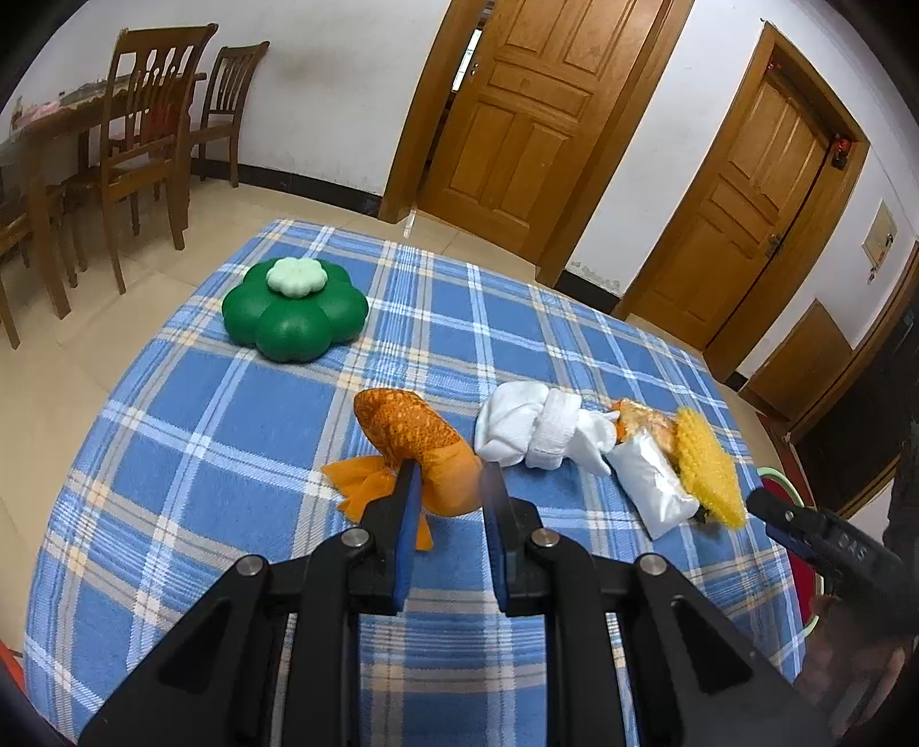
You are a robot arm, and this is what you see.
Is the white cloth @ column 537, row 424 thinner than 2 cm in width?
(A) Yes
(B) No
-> B
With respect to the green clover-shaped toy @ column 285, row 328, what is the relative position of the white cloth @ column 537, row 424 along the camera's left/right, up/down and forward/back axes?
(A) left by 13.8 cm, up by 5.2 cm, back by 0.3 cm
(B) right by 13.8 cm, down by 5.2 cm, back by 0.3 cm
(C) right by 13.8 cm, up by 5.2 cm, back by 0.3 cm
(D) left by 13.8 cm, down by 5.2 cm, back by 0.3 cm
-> B
